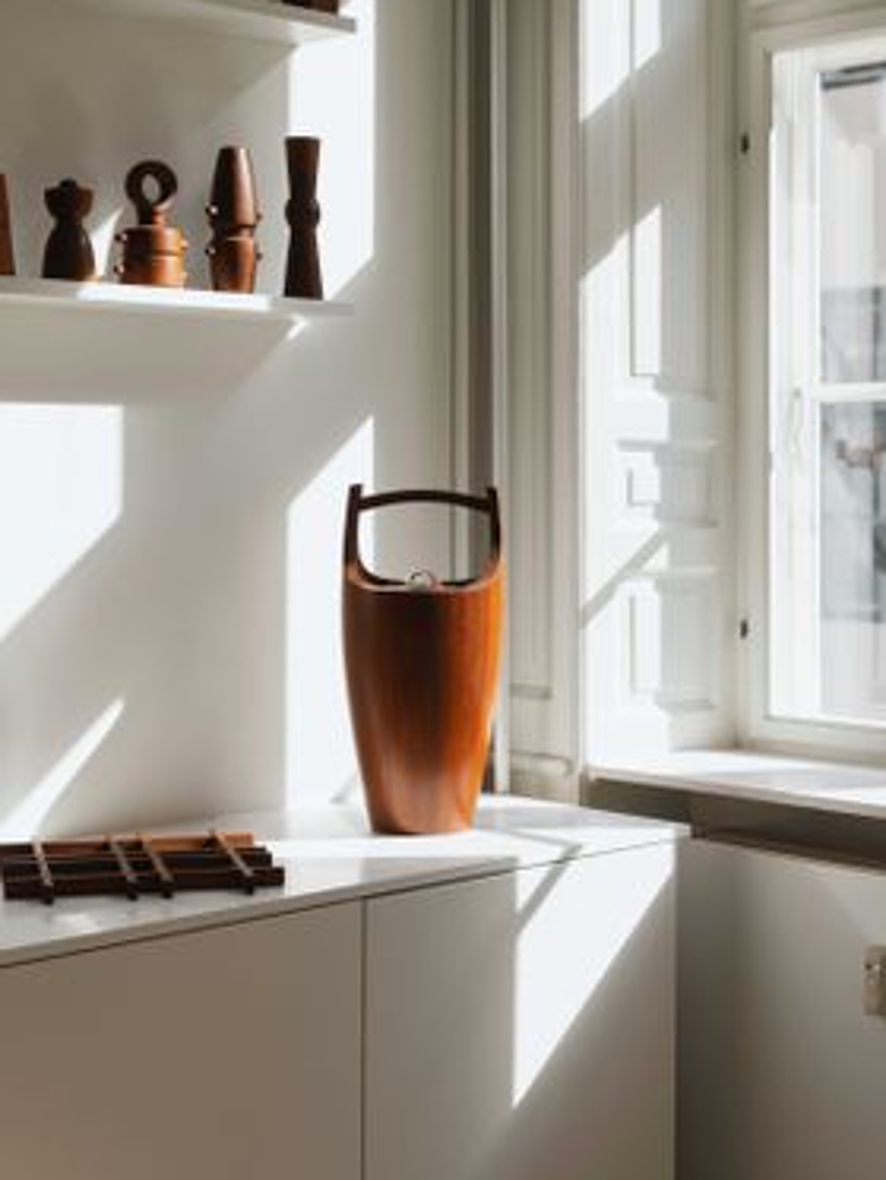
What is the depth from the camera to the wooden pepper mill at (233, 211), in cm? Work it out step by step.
Opposite edges: (231, 145), (234, 292)
Real size across the line of sight ~ 22.4 cm
Size in pixels = sqrt((234 - 231)**2 + (292 - 145)**2) = 147 px
Focal length ~ 2020 px
Distance = focal length * real size / size in pixels = 2020 * 22.4 / 147 = 307.8 cm
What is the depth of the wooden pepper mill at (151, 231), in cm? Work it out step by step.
Opposite edges: (153, 159), (153, 287)
Real size across the line of sight ~ 18.8 cm
Size in pixels = 287 - 159 = 128 px
Distance = focal length * real size / size in pixels = 2020 * 18.8 / 128 = 296.7 cm
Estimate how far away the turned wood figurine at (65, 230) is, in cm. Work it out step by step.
Opposite edges: (68, 178), (68, 282)
Real size across the line of sight ~ 14.8 cm
Size in pixels = 282 - 178 = 104 px
Distance = focal length * real size / size in pixels = 2020 * 14.8 / 104 = 287.5 cm
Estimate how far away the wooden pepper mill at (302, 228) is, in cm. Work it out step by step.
Opposite edges: (303, 135), (302, 300)
Real size across the line of sight ~ 25.7 cm
Size in pixels = sqrt((303 - 302)**2 + (300 - 135)**2) = 165 px
Distance = focal length * real size / size in pixels = 2020 * 25.7 / 165 = 314.6 cm
